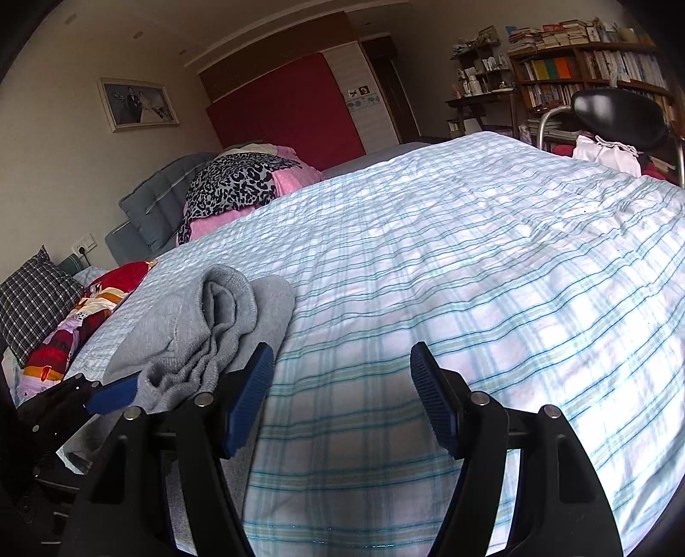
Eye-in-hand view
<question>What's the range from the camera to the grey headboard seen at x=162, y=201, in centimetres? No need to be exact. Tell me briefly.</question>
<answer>Maybe 144 centimeters.</answer>
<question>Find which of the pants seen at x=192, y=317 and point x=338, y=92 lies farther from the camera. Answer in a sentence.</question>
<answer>I'd go with point x=338, y=92.</answer>
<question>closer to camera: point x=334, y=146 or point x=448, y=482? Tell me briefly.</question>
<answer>point x=448, y=482</answer>
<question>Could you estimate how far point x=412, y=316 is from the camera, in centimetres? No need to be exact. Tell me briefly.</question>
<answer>Close to 19 centimeters.</answer>
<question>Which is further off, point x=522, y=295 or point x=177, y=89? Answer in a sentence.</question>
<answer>That's point x=177, y=89.</answer>
